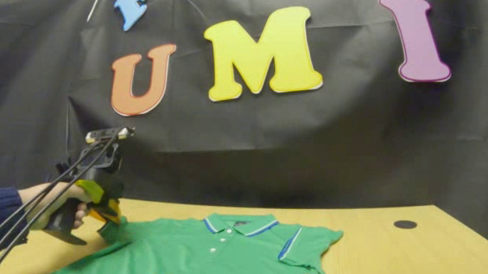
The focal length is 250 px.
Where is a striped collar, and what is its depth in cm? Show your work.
Pixel: (249, 224)
Opposite edges: (205, 224), (274, 226)
Size in the image = sqrt((274 - 205)**2 + (226 - 224)**2) = 69 px
True size ~ 15.5 cm
Depth = focal length * true size / size in the image = 250 * 15.5 / 69 = 56.2 cm
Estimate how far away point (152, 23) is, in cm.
84.2
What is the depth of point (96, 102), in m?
0.903
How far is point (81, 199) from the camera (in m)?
0.359
